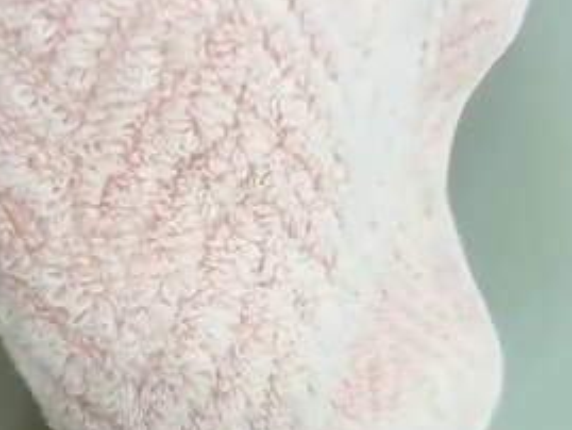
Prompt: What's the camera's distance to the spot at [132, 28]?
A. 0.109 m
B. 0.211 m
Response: A

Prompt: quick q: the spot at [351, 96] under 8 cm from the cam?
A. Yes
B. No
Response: B

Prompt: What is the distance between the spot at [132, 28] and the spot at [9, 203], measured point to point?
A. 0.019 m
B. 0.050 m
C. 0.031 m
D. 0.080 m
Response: C

